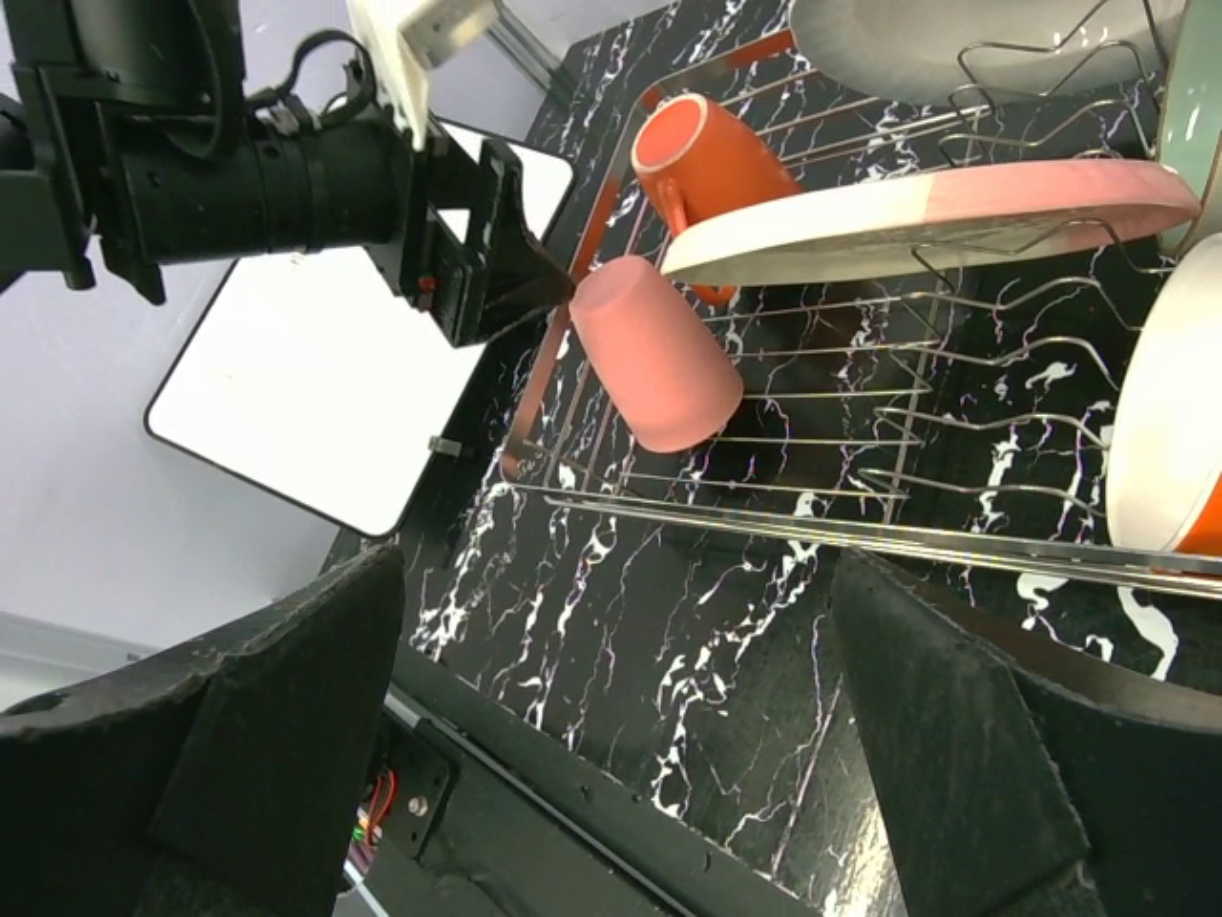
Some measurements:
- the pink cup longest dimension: 119 mm
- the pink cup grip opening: 68 mm
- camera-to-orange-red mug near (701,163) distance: 439 mm
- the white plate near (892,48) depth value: 377 mm
